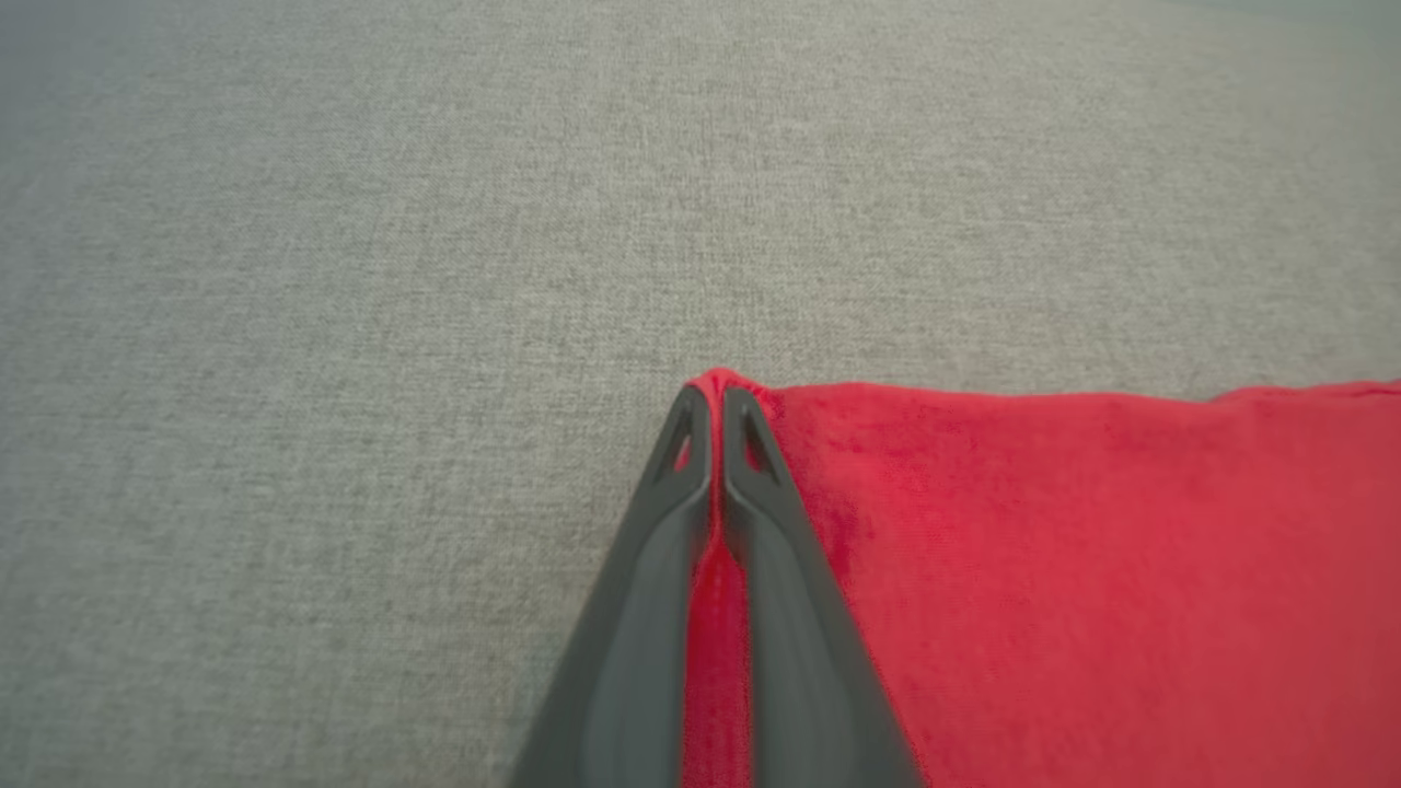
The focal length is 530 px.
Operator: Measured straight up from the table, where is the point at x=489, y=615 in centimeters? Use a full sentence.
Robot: The point at x=489, y=615 is 0.0 centimetres above the table.
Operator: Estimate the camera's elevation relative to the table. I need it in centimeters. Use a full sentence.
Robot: The camera is 10.0 centimetres above the table.
